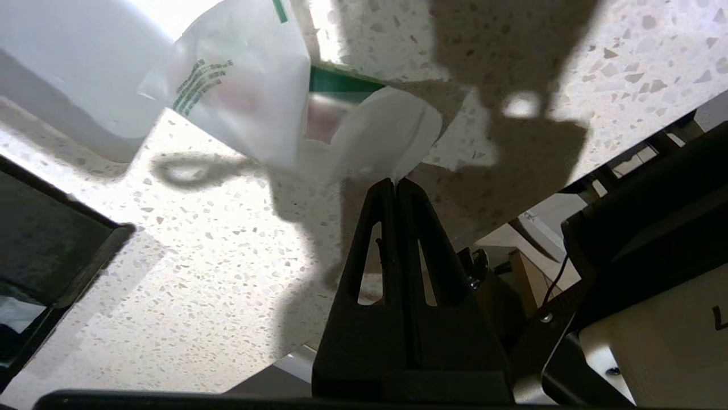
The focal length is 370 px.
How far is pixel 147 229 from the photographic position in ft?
0.583

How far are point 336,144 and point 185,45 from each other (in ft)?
0.190

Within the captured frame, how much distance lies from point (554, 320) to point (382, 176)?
20.3cm

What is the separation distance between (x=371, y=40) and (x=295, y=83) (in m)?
0.028

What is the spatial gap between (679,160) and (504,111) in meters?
0.246

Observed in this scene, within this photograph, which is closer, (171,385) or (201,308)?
(201,308)

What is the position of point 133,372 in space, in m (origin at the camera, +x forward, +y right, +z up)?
(0.270, -0.168, -0.118)

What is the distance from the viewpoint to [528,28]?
0.110 meters

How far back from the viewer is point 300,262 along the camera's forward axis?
0.182 metres

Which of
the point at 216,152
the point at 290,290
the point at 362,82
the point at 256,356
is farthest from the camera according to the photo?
the point at 256,356

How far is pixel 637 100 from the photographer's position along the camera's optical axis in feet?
0.390

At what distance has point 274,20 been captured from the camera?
0.111 meters

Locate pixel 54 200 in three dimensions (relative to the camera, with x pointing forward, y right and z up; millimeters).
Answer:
(170, -142, 5)

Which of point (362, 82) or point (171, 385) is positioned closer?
point (362, 82)

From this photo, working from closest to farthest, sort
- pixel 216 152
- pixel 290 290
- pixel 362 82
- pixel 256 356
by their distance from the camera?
pixel 362 82, pixel 216 152, pixel 290 290, pixel 256 356

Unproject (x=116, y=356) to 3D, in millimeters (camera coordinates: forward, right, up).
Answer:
(258, -173, -102)

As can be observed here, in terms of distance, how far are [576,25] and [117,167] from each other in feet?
0.602

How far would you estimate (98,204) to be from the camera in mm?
170

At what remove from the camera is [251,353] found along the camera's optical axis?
238 mm

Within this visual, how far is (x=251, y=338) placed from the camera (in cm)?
22.8

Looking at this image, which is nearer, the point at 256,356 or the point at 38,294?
the point at 38,294

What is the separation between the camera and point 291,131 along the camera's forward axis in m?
0.129

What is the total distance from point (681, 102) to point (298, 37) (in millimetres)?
124
